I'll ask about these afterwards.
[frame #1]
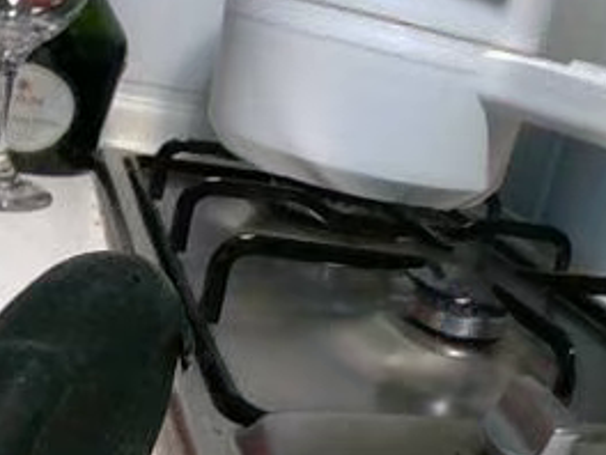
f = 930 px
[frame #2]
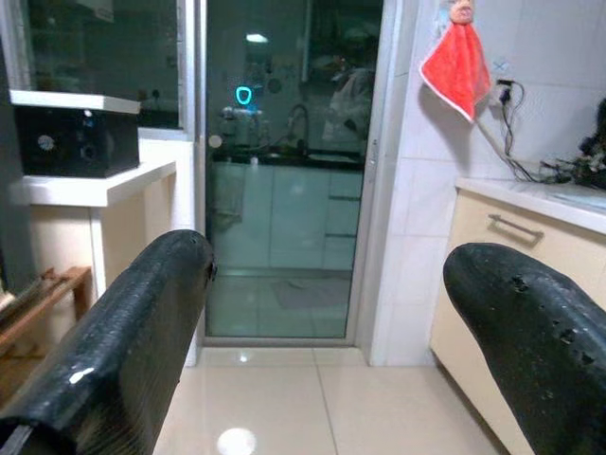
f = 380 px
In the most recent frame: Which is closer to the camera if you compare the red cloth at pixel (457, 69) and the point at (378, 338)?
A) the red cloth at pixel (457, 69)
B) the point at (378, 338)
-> A
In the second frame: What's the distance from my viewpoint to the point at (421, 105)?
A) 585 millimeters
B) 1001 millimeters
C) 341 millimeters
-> B
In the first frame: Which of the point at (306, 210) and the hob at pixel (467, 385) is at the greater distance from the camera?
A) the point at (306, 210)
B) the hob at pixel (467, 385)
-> A
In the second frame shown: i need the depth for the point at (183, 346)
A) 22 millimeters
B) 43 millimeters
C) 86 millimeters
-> C
